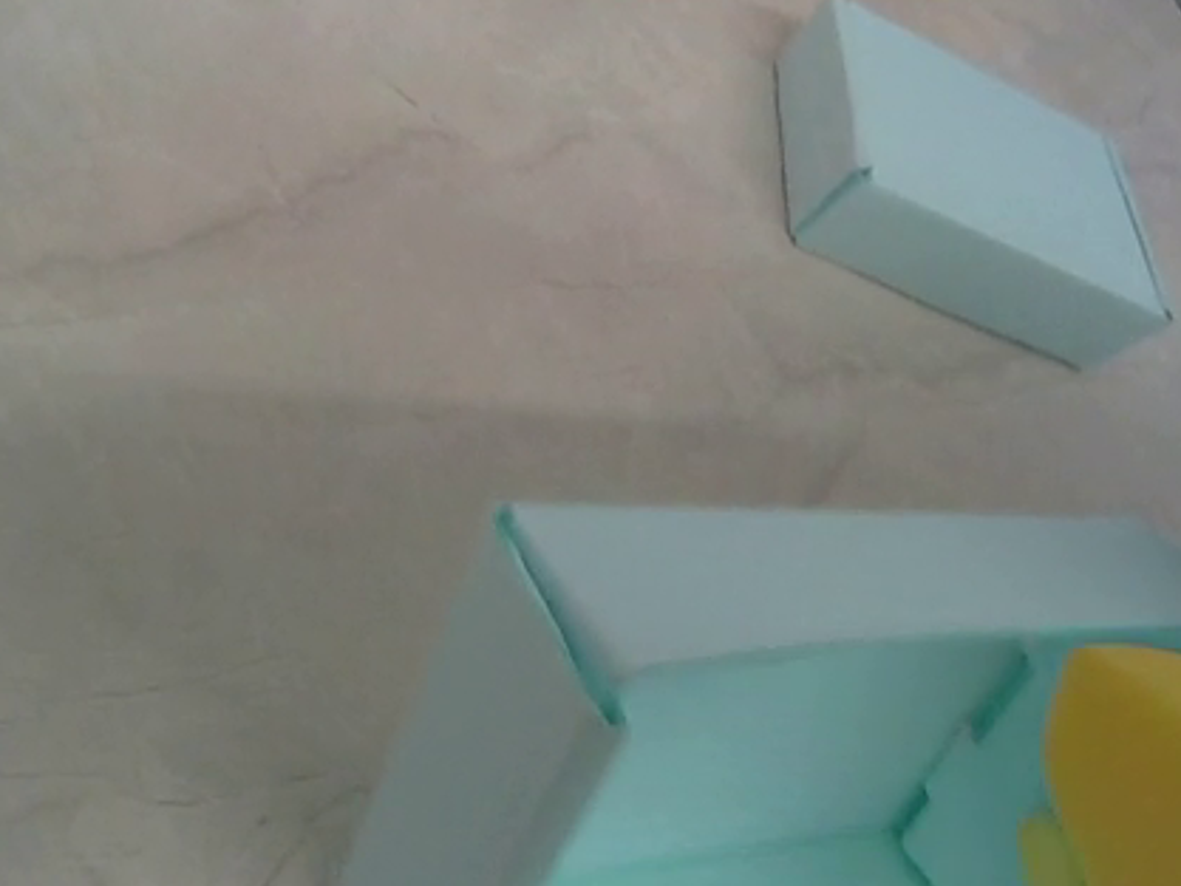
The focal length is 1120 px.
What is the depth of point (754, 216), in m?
0.41
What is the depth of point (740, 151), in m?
0.43
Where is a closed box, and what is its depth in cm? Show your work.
Location: (970, 182)
Edge pixels: (776, 98), (1166, 300)
Span in the image = √((1166 − 776)² + (300 − 98)²) = 439 px
Actual span ≈ 17.0 cm
Depth = focal length × actual span ÷ span in the image = 1120 × 17.0 ÷ 439 = 43.4 cm
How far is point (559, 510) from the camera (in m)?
0.17
